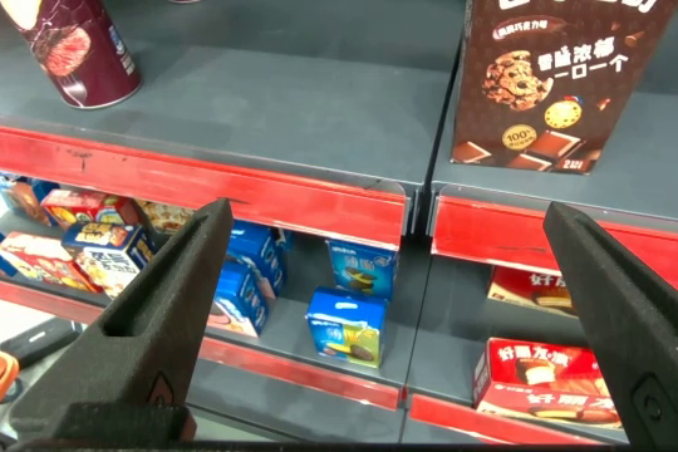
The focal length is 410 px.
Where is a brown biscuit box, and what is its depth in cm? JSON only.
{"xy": [555, 52], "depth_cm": 21.6}
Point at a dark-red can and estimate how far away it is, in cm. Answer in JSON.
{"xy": [78, 48], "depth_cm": 31.4}
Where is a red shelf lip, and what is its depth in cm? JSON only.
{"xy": [337, 211], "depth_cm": 29.4}
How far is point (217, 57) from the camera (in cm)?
39.1
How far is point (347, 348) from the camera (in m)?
0.587
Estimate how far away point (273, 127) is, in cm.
32.2
